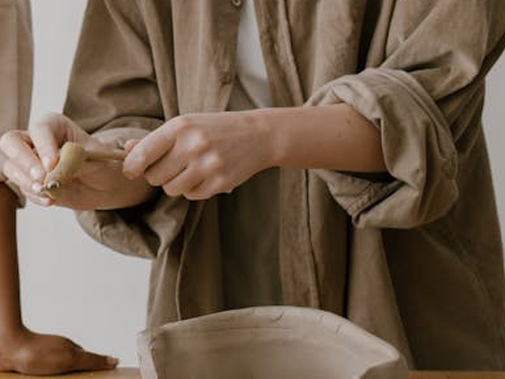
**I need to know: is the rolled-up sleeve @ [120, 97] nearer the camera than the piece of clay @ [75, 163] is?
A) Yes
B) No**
B)

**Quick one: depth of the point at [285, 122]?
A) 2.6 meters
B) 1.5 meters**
B)

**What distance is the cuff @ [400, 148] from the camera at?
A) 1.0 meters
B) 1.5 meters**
B)

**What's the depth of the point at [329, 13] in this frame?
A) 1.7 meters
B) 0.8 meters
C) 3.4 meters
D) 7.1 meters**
A)

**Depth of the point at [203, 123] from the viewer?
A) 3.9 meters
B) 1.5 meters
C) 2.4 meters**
B)

